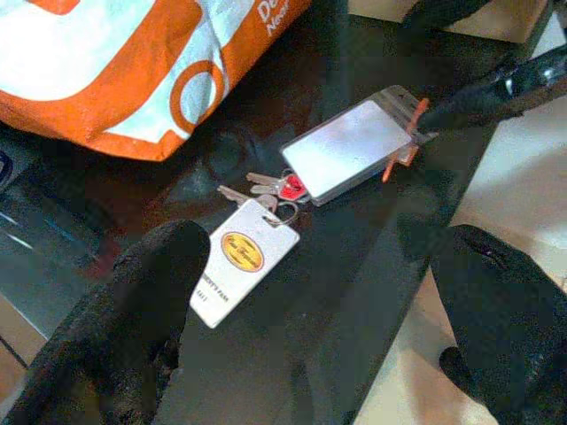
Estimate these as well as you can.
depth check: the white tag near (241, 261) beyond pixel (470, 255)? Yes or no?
yes
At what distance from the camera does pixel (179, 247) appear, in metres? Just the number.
0.086
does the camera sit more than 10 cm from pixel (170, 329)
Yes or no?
no
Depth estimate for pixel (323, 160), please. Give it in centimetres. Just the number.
23.9
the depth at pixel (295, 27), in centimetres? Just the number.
35.5
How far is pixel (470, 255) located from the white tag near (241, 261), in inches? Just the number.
6.2
